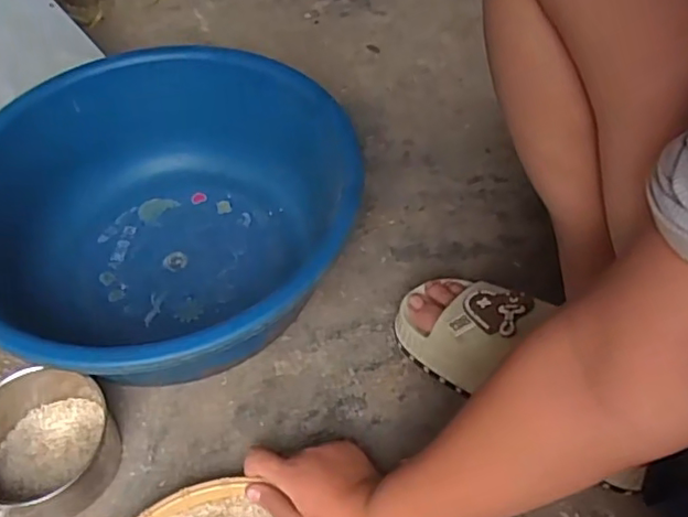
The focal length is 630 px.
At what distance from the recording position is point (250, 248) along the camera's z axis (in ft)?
2.347

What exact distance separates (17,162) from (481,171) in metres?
0.537

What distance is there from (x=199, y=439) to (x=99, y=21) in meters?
0.715

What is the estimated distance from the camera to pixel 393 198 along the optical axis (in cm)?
76.5

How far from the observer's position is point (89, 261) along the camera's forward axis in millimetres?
698

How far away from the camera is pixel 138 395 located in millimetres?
607

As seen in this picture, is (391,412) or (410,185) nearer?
(391,412)

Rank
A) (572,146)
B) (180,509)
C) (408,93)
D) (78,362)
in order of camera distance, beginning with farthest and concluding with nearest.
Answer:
(408,93) > (180,509) > (78,362) > (572,146)

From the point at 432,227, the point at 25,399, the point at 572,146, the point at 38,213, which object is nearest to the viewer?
the point at 572,146

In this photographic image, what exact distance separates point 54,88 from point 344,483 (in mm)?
513

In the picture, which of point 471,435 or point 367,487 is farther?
point 367,487

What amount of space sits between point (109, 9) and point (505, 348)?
83.9cm

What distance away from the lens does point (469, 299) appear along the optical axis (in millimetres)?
598

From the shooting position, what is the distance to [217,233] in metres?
0.738

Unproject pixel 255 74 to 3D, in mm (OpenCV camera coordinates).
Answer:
(-102, -210, 705)

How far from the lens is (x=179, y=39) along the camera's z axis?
39.03 inches

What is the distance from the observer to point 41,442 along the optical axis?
57.1cm

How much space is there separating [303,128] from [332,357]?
25.4 cm

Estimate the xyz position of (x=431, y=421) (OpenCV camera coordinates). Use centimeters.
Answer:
(7.8, 14.9, 59.9)

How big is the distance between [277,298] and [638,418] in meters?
0.275

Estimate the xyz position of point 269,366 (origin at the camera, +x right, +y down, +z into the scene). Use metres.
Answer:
(-0.075, 0.107, 0.631)

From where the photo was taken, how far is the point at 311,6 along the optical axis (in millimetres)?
1029

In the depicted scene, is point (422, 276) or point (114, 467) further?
point (422, 276)
